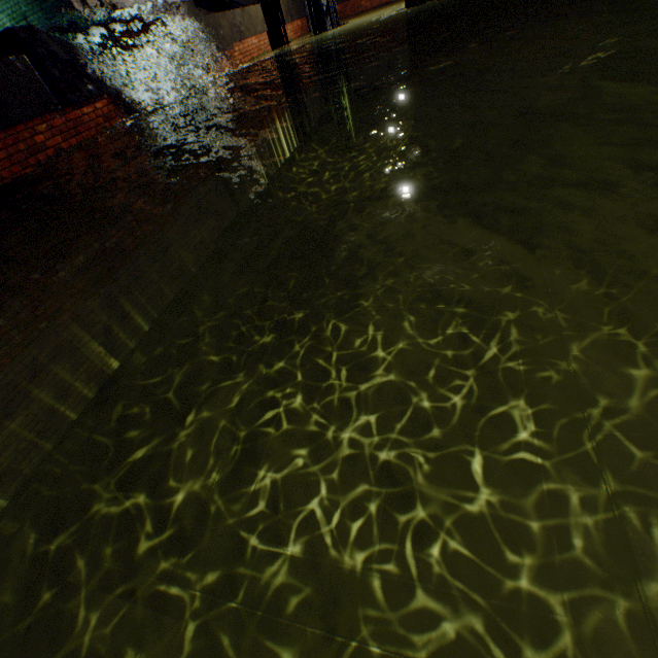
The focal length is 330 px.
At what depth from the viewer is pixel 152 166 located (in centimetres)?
687

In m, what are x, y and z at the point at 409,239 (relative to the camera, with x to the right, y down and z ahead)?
(2.09, -2.33, 8.59)

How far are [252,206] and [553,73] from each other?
30.0 ft

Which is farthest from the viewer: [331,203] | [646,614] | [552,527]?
[331,203]

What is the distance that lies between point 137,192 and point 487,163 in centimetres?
922

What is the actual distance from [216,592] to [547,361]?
5.45m

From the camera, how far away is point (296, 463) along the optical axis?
5.02 metres

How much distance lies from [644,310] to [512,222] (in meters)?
3.56

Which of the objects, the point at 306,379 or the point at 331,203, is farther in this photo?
the point at 331,203

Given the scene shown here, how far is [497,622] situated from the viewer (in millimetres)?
3185

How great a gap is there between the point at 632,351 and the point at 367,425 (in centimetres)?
384

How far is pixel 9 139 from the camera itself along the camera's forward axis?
4627 millimetres

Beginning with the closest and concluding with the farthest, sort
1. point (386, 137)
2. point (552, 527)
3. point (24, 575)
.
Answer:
point (552, 527) < point (24, 575) < point (386, 137)

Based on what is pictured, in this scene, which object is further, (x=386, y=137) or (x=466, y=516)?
(x=386, y=137)

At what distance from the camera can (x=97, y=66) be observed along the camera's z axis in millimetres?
5712

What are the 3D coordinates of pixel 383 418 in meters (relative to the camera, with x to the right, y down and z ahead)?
(0.86, 1.42, 5.20)

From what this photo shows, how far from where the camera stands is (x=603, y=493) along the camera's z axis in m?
3.66

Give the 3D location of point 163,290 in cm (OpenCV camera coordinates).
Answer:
(-355, -81, 706)

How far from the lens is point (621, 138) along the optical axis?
25.0 ft

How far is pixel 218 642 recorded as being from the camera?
3.63 metres

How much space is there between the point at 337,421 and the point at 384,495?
136 cm

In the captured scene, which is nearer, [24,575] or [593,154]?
[24,575]

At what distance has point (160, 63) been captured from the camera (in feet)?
23.7
